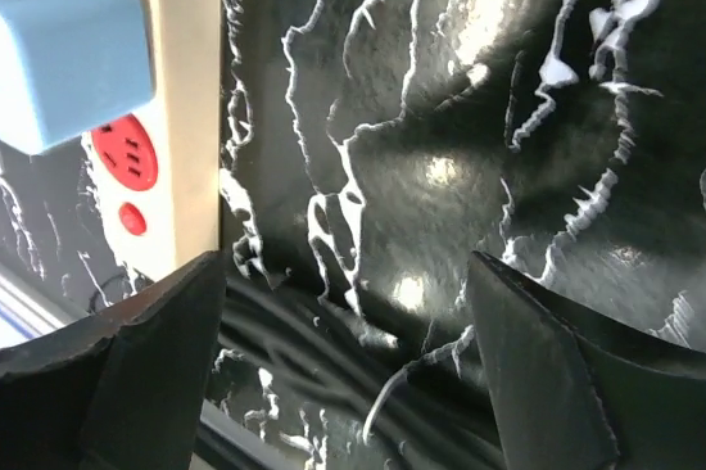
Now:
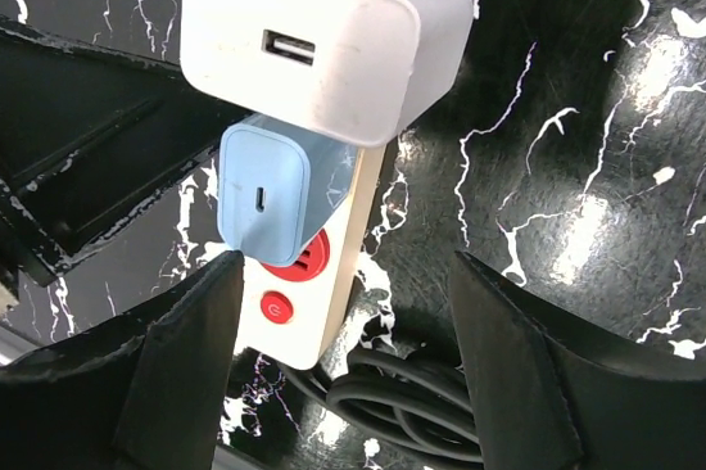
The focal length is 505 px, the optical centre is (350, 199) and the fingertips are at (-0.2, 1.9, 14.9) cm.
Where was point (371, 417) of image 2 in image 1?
[251, 345]
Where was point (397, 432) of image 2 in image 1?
[273, 361]
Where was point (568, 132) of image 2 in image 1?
[377, 25]
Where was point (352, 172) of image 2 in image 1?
[152, 67]
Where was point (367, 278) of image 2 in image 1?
[231, 196]
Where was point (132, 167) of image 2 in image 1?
out of view
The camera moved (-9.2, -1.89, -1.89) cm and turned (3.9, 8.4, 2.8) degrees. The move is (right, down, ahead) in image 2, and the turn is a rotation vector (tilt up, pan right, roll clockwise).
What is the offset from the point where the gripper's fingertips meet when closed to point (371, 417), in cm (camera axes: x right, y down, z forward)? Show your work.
In image 1: (251, 345)
Lens distortion: small
Corrected for the turn = (251, 345) rotated by (-3.9, -8.4, -2.8) degrees = (177, 397)
Disparity in x = 177 - 371 = -194 px
Pixels from centre = 177 - 350 = -173 px
Depth = (focal length * move right - pixels from centre * move ahead) / disparity = (505 * (-9.2) - (-173) * (-1.89)) / (-194) = (-4646 - 326.97) / (-194) = -4972.97 / (-194) = 25.6 cm
Right of the camera = (x - centre x) * depth / focal length = (371 - 350) * 25.6 / 505 = 1.1 cm
Down from the camera = (y - centre y) * depth / focal length = (417 - 199) * 25.6 / 505 = 11.1 cm
From the fingertips = (right, down, depth) - fingertips = (1.1, 11.1, 25.6) - (-0.2, 1.9, 14.9) = (1.3, 9.2, 10.7) cm
Between the fingers? no
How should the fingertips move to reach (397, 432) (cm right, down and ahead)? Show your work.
In image 1: (273, 361)
Lens distortion: small
Corrected for the turn = (273, 361) rotated by (-3.9, -8.4, -2.8) degrees = (201, 412)
Disparity in x = 201 - 397 = -196 px
Pixels from centre = 201 - 350 = -149 px
Depth = (focal length * move right - pixels from centre * move ahead) / disparity = (505 * (-9.2) - (-149) * (-1.89)) / (-196) = (-4646 - 281.61) / (-196) = -4927.61 / (-196) = 25.1 cm
Right of the camera = (x - centre x) * depth / focal length = (397 - 350) * 25.1 / 505 = 2.3 cm
Down from the camera = (y - centre y) * depth / focal length = (432 - 199) * 25.1 / 505 = 11.6 cm
From the fingertips = (right, down, depth) - fingertips = (2.3, 11.6, 25.1) - (-0.2, 1.9, 14.9) = (2.5, 9.7, 10.2) cm
Between the fingers? no
